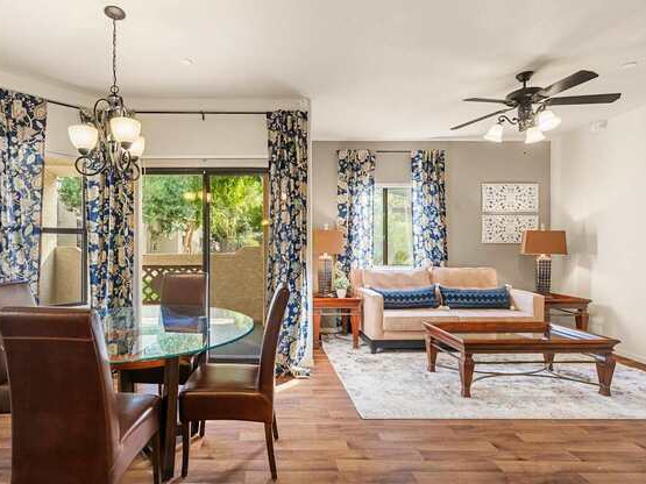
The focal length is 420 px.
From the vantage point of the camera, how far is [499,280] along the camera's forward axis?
5945mm

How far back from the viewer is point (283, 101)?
4.28 m

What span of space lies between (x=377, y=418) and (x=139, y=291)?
2.71m

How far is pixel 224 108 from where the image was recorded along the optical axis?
168 inches

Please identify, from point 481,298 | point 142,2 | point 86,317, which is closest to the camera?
point 86,317

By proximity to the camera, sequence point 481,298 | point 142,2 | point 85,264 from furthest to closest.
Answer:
1. point 481,298
2. point 85,264
3. point 142,2

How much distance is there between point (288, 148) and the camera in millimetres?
4194

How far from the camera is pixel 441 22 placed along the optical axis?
278cm

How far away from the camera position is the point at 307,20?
2.73 metres

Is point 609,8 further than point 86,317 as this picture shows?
Yes

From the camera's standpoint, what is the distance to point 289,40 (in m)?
3.00

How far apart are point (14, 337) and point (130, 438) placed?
637 millimetres

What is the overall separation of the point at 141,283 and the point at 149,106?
180cm

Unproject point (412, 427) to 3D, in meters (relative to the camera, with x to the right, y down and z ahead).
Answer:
(0.61, 1.27, 2.90)

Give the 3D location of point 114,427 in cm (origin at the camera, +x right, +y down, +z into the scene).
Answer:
(-82, 73, 166)

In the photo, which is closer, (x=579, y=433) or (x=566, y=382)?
(x=579, y=433)

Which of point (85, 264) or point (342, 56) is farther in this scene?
point (85, 264)

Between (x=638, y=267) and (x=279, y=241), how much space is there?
382 cm

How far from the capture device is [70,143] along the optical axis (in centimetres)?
397

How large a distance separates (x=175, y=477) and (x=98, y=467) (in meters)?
0.79

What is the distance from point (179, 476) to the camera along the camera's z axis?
7.44ft

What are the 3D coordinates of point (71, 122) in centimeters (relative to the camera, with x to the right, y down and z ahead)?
(-238, -113, 397)

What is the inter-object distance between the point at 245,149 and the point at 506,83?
2545 mm
